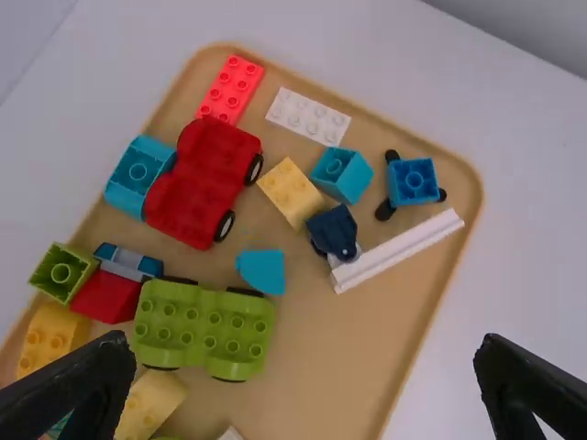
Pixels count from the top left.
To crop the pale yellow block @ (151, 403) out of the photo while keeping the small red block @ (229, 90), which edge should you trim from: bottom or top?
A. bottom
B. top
A. bottom
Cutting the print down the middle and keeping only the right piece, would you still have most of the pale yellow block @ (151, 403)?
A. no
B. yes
A. no
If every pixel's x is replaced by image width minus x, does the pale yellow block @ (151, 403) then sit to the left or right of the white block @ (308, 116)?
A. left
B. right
B. right
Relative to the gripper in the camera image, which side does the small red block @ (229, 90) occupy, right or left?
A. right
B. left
B. left
